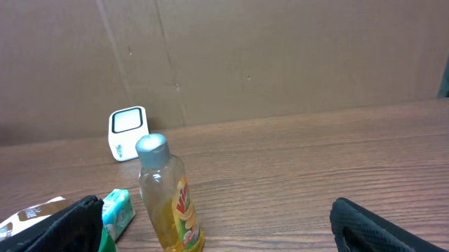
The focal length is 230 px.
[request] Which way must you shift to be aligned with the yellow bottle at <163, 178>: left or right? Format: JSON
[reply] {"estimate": "left"}
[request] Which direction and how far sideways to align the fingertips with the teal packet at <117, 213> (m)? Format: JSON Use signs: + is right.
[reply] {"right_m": -0.150}
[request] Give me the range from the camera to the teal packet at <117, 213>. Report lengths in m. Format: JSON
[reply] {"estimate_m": 0.320}
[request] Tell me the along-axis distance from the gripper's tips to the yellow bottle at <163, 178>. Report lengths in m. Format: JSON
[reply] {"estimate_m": 0.114}
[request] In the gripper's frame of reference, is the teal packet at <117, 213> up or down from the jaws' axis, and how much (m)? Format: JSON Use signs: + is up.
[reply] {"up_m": -0.176}
